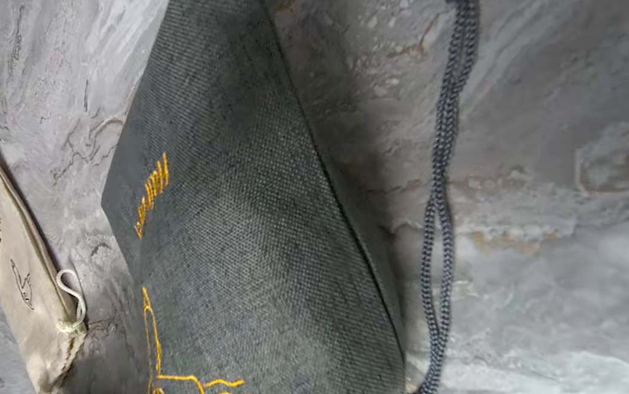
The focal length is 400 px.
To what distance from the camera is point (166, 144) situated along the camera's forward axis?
149mm

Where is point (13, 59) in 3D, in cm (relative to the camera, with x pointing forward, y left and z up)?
(34.0, 28.7, 12.3)

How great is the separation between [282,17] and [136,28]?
0.112 metres

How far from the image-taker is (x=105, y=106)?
0.889 ft

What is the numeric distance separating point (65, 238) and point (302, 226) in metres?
0.325

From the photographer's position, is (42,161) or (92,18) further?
(42,161)

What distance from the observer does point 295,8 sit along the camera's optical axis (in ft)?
0.591

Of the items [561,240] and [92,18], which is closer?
[561,240]

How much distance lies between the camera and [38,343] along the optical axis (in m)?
0.420

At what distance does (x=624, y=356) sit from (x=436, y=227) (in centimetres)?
6.4

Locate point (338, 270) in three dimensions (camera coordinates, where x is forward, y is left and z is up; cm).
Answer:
(13.4, -0.7, -2.2)

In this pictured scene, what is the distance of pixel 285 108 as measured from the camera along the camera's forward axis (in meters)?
0.130

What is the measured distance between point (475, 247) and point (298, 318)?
72 millimetres

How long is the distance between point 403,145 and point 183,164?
0.086 m

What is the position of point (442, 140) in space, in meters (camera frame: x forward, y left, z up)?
(0.161, -0.045, 0.019)

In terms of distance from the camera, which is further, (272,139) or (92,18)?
(92,18)

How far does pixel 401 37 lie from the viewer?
161 mm

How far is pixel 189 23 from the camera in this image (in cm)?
13.4

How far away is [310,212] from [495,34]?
0.081 meters

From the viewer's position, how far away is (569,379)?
15.6cm

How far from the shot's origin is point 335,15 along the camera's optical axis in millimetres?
172

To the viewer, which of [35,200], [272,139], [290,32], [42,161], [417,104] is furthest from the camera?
[35,200]

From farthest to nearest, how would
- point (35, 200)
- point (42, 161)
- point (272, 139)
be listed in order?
point (35, 200)
point (42, 161)
point (272, 139)
